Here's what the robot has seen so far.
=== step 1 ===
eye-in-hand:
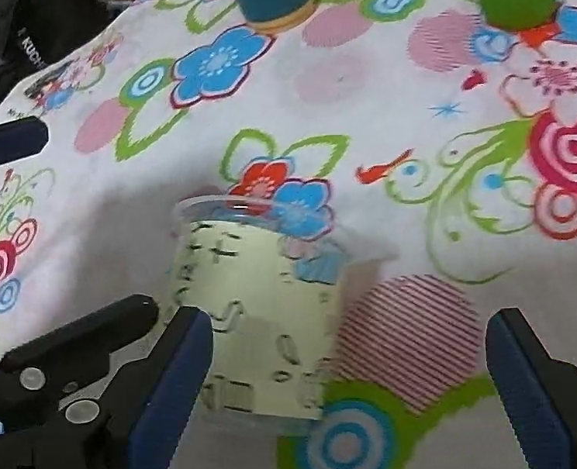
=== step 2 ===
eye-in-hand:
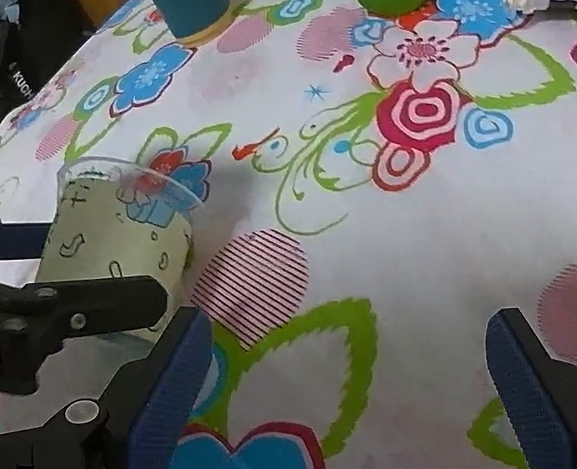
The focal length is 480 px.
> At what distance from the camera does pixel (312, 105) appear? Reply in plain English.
Roughly 0.268 m from the viewpoint.
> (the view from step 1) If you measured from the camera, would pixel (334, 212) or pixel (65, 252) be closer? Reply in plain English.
Pixel (334, 212) sits closer.
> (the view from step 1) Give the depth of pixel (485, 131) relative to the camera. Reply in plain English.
Roughly 0.223 m.
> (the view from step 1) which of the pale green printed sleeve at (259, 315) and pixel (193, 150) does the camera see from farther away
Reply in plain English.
Pixel (193, 150) is the more distant one.
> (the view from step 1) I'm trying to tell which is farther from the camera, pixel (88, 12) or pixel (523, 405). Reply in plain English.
Pixel (88, 12) is farther.
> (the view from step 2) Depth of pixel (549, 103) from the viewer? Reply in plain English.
Somewhere near 0.199 m.
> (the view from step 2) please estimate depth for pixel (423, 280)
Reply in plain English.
Depth: 0.180 m.
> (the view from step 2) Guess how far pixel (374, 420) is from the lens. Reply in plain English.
Somewhere near 0.158 m.
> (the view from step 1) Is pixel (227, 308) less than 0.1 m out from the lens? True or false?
False.
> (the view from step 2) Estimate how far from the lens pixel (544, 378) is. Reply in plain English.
I'd estimate 0.081 m.
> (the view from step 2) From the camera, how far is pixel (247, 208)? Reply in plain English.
It's 0.243 m away.
